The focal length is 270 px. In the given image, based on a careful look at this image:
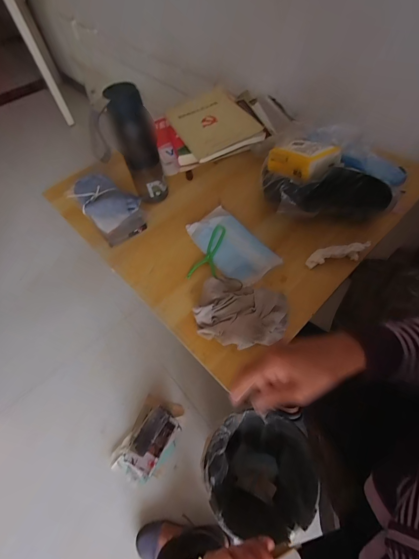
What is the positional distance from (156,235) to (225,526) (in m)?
0.603

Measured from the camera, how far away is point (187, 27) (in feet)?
3.150

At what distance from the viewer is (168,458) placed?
82.5cm

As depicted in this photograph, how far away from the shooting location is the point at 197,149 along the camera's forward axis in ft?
2.278

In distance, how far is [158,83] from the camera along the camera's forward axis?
132.0 cm

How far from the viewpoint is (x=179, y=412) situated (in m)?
0.890

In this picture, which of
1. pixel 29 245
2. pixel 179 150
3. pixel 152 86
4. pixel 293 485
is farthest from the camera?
pixel 29 245

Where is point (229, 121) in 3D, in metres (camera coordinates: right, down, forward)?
(0.052, -0.414, 0.705)

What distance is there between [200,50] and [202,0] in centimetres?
17.8

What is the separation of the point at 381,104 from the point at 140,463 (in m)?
1.146

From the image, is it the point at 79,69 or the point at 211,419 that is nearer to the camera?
the point at 211,419

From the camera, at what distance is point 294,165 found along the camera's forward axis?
523 millimetres

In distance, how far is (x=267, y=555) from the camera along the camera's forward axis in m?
0.249

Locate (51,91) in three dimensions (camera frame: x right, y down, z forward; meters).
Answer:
(-1.039, -1.235, 1.798)

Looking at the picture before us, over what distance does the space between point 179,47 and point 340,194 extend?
0.994 meters

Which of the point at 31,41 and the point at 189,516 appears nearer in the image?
the point at 189,516

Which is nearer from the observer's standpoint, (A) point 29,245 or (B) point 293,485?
(B) point 293,485

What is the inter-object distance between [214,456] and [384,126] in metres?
0.891

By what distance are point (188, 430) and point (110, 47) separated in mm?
1875

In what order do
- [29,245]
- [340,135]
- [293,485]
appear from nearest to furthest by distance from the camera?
[340,135] → [293,485] → [29,245]

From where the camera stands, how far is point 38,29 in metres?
1.999

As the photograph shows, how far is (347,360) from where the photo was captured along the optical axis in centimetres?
31.0

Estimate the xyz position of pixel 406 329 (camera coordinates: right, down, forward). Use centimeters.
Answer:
(23.1, 5.9, 30.9)
